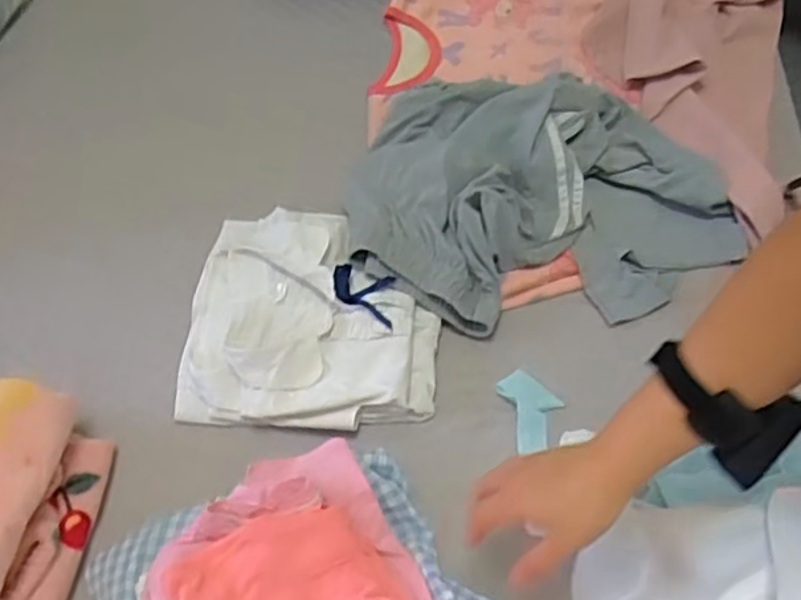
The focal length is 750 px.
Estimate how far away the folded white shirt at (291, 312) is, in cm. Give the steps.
Edge pixels: (188, 326), (441, 326)
True size ≈ 26.6 cm
Size in pixels = 441 - 188 = 253 px
Depth = focal length · true size / size in pixels = 750 · 26.6 / 253 = 78.9 cm
